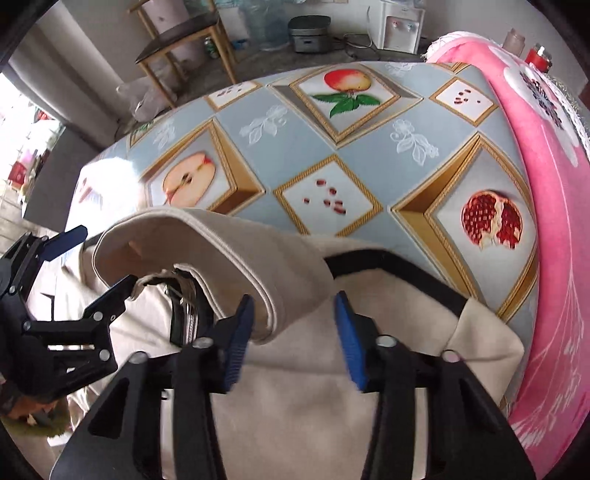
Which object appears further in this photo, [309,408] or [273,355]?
[273,355]

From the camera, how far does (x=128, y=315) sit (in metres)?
0.181

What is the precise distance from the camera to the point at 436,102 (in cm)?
17.7

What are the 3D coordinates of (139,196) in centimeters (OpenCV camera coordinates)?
(-18.3, -5.7, 22.5)

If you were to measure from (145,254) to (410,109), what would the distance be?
0.935ft

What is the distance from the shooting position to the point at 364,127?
0.641 ft

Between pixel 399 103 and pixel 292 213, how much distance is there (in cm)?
17.6

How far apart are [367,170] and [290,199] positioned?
73 millimetres

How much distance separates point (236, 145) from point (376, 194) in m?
0.146

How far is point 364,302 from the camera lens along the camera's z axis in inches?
5.77

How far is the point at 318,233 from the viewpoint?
0.178m

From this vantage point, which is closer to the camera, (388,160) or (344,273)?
(344,273)

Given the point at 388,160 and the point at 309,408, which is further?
the point at 388,160

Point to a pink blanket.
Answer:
(545, 229)

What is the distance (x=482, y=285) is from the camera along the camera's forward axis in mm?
124

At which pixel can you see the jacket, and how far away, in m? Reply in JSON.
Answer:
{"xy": [295, 406], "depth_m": 0.128}

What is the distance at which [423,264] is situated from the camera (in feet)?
0.497

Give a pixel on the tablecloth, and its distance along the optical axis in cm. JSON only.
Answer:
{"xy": [332, 155], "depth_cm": 19.4}

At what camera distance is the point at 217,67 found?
40.67 inches

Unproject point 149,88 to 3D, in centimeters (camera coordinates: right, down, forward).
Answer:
(-78.5, -85.5, 84.4)
